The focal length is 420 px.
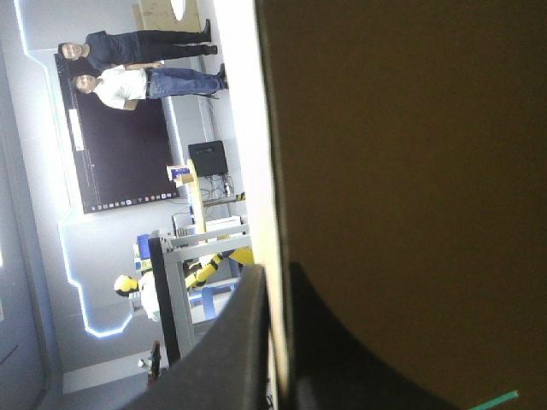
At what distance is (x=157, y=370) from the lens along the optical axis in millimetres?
2100

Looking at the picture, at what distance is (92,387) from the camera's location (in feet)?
12.912

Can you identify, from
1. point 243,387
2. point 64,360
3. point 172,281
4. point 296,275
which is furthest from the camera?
point 64,360

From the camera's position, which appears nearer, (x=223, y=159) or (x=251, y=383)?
(x=251, y=383)

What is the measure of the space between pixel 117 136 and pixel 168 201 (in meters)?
0.953

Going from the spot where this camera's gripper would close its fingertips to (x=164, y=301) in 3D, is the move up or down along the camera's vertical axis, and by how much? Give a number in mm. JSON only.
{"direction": "down", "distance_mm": 430}

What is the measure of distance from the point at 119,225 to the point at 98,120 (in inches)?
48.96

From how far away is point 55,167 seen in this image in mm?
4846

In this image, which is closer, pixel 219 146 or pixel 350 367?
pixel 350 367

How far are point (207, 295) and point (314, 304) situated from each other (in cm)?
413.4

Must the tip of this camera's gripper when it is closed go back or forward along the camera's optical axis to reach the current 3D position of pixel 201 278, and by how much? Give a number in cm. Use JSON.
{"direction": "forward", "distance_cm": 324.0}

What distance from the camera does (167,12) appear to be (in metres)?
4.893

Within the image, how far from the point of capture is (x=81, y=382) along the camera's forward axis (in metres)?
4.058

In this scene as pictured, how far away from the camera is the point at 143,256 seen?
2334 millimetres

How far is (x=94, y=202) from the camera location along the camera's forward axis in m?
4.788

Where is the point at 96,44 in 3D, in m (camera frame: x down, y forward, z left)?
(-1.275, 3.903, 1.591)

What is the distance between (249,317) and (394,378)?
0.032 metres

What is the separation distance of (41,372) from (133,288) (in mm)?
2081

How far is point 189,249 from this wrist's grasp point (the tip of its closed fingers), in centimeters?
155.8

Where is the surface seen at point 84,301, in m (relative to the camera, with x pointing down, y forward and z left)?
(1.290, 4.679, 2.039)

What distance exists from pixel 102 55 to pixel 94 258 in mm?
2218

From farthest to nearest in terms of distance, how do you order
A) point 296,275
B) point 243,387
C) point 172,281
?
point 172,281
point 296,275
point 243,387

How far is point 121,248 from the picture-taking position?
190.32 inches

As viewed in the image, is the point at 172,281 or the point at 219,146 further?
the point at 219,146

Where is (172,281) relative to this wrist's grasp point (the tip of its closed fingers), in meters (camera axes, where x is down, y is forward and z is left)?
(0.357, 1.565, 0.390)

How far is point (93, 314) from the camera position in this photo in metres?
4.663

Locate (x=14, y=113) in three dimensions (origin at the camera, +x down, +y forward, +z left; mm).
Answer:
(-802, 4835, 2886)
